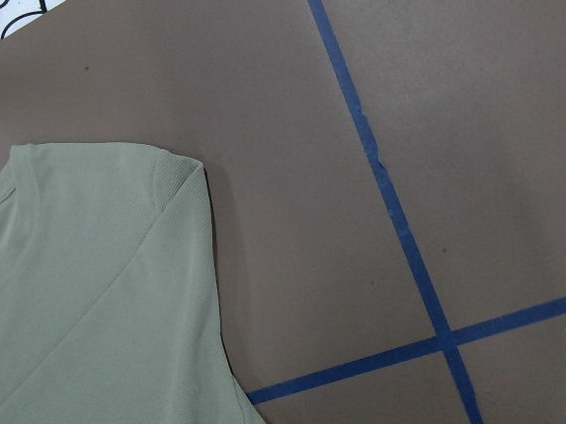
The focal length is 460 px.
**Question:** Measure how much further back the surface at (x=14, y=417) is relative to the surface at (x=331, y=269). Reply in plain English.
**Answer:** 6.8 centimetres, approximately.

**Question:** The surface at (x=56, y=232) further away than the surface at (x=334, y=41)? Write 1 for yes and 0 for no.
**Answer:** 1

**Question:** How far does the camera sit from the surface at (x=326, y=124)? Reply in plain English.
**Answer:** It's about 35.2 centimetres away.

**Question:** Compute the depth of the surface at (x=176, y=148) in camera coordinates. Reply in plain English.
**Answer:** Around 39.0 centimetres.

**Question:** Kindly provide the distance between the surface at (x=334, y=41) and the surface at (x=331, y=269). Reply in plain English.
**Answer:** About 17.7 centimetres apart.

**Question:** What distance is the surface at (x=403, y=149) from the camera at? Reply in plain English.
**Answer:** The surface at (x=403, y=149) sits about 33.3 centimetres away.

